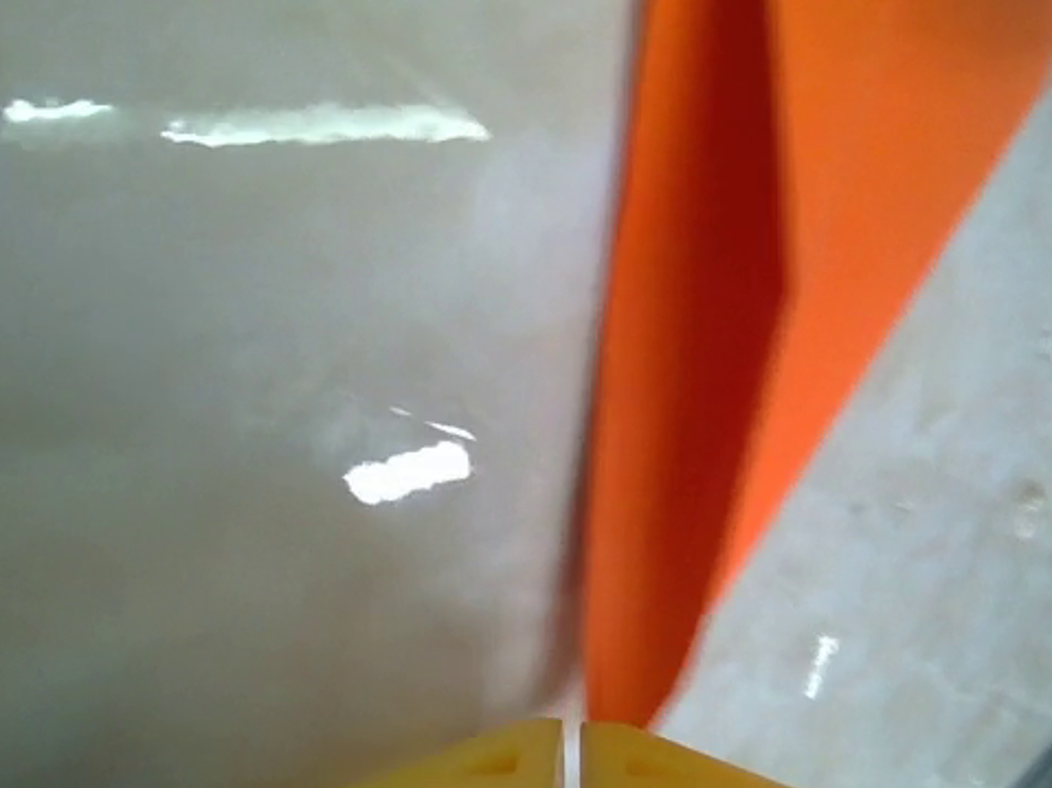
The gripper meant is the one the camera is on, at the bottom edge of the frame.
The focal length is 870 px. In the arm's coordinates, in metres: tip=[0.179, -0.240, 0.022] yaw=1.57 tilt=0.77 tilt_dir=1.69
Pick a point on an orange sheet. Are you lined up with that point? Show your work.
Orange sheet: pixel (842, 66)
Where the gripper would land, going straight down: (516, 718)
Error right in the picture ≈ 0.052 m
Error up in the picture ≈ 0.072 m
Picture right, in the arm's axes = (cos(yaw), sin(yaw)) = (cos(1.57), sin(1.57)) = (0.001, 1.000)
Picture up, in the arm's axes = (-sin(yaw), cos(yaw)) = (-1.000, 0.001)
Move = error right × picture right + error up × picture up = 0.052 × (0.001, 1.000) + 0.072 × (-1.000, 0.001) = (-0.072, 0.052) m
Target = tip + move = (0.179, -0.240) + (-0.072, 0.052) = (0.107, -0.188) m
Length of the move = √((-0.072)² + 0.052²) = 0.089 m
Lined up (within 0.02 m)? 0.089 ≥ 0.02, so no
